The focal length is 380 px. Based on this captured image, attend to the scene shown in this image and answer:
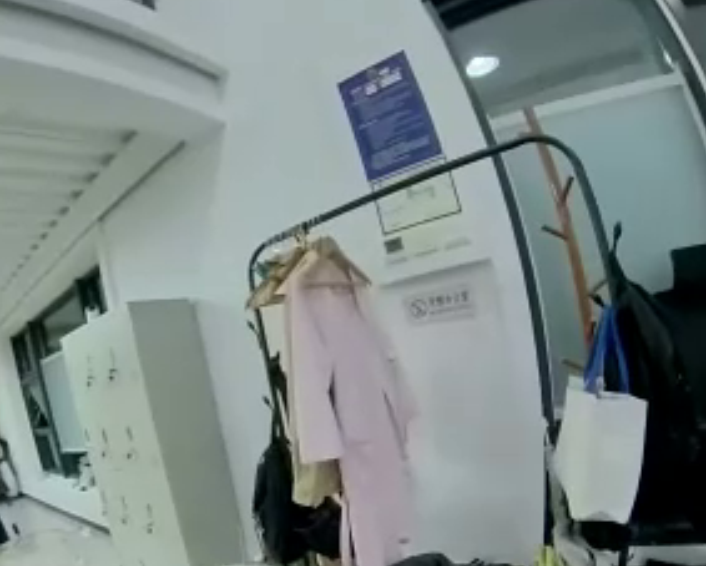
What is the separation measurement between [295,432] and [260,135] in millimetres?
1453

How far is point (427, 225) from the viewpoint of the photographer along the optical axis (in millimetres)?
1509

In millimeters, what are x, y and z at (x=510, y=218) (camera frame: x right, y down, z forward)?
(550, -235, 1412)

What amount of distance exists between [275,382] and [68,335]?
5.321 ft

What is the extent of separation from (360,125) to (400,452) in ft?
4.169

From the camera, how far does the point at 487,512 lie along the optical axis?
1.409 m

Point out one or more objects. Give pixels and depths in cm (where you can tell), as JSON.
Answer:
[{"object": "white bag", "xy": [599, 450]}, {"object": "rack", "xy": [345, 395], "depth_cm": 105.7}]

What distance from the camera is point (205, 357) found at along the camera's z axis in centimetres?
199.8

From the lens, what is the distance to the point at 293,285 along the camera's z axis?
1.038 meters

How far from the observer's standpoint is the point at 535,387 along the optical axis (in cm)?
136.1

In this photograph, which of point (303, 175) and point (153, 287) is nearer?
point (303, 175)

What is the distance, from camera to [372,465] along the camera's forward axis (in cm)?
111.2

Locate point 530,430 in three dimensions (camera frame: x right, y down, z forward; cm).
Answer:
(67.5, 49.4, 135.8)

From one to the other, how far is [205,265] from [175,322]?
365 millimetres

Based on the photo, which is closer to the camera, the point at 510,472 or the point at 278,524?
the point at 278,524

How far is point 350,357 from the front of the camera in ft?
3.783

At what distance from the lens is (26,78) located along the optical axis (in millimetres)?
1065

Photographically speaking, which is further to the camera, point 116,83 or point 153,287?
point 153,287
